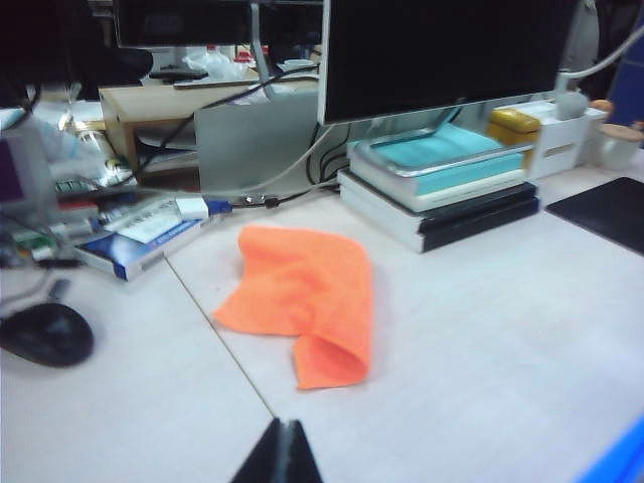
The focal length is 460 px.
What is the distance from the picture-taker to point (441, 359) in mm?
497

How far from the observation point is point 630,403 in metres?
0.462

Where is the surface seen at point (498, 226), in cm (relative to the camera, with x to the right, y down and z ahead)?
(28.3, -2.7, 77.1)

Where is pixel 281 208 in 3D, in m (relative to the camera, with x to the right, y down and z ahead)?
(-0.084, -0.058, 0.772)

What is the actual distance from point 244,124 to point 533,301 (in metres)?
0.497

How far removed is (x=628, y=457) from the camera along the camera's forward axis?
409 millimetres

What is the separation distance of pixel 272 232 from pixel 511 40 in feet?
1.643

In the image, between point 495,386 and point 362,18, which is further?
point 362,18

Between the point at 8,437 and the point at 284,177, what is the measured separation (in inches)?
21.50

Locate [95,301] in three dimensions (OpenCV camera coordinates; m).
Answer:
(-0.278, 0.069, 0.541)

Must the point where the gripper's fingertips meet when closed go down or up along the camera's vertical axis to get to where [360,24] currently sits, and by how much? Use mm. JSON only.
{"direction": "up", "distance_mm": 307}

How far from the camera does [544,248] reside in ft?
2.365

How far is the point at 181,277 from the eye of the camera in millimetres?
592

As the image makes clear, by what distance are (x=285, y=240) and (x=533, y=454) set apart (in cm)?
36.3

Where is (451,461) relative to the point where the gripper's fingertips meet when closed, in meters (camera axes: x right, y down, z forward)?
(0.112, 0.149, 0.298)

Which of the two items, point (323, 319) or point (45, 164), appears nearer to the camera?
point (323, 319)

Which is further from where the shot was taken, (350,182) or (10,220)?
(350,182)

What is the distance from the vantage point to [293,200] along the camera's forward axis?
80.1cm

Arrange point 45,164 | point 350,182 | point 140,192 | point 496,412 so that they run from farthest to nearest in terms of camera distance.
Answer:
point 350,182 > point 140,192 > point 45,164 > point 496,412

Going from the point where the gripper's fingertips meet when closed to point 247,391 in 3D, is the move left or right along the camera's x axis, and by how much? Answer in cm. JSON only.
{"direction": "left", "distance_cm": 7.2}

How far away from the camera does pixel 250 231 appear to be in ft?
1.993

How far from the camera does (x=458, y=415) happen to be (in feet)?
1.427

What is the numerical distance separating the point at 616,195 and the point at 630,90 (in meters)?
2.226

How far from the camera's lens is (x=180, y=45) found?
2.573 feet

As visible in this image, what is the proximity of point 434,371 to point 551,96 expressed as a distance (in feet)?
2.669

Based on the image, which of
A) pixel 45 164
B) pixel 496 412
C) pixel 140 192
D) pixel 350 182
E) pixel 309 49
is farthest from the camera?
pixel 309 49

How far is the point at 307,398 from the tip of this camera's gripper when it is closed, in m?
0.363
